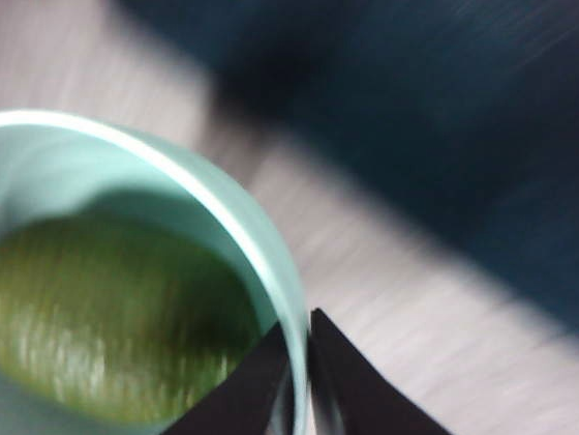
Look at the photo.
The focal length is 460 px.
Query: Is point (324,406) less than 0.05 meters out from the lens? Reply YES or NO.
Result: NO
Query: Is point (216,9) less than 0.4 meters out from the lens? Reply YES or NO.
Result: YES
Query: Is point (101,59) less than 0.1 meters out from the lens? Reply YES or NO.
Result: NO
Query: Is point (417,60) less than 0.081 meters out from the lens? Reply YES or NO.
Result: NO
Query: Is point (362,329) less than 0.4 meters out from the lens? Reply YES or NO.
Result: YES
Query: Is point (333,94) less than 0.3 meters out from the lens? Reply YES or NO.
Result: YES
